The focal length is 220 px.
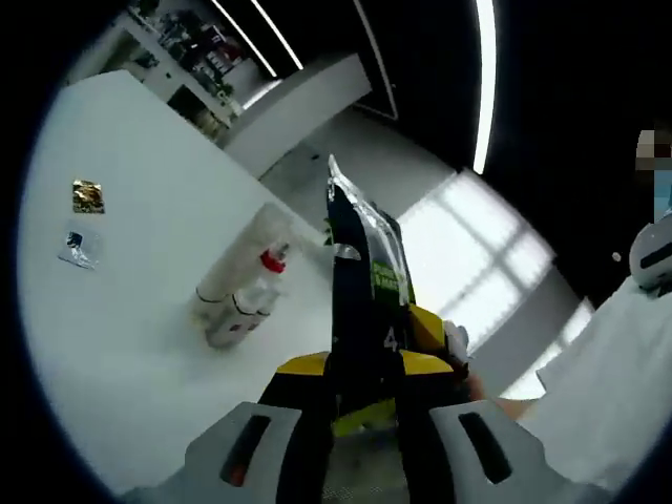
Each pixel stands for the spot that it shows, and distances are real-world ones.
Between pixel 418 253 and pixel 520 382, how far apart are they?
1909mm

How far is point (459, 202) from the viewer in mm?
2361

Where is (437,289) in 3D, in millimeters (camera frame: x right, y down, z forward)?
(833, 321, 2209)

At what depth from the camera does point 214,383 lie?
0.613 ft

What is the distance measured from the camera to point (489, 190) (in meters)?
2.281

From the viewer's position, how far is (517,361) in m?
1.710

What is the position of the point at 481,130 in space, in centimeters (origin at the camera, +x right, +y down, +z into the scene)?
(117.7, -121.5, 161.7)

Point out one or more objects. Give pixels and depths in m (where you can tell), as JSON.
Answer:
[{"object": "white tabletop", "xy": [116, 315]}, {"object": "dark sachet", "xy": [365, 278], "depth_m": 0.127}]

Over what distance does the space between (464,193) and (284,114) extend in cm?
238.1

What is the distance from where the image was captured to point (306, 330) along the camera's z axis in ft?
1.594

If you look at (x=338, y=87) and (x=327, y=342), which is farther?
(x=338, y=87)

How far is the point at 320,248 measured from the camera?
52.43 inches

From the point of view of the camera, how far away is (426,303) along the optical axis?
7.262 feet

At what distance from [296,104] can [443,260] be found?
2.515 meters

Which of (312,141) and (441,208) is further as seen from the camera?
(312,141)

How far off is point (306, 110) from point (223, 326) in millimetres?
2868

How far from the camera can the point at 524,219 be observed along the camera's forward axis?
81.39 inches

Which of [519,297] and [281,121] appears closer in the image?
[519,297]
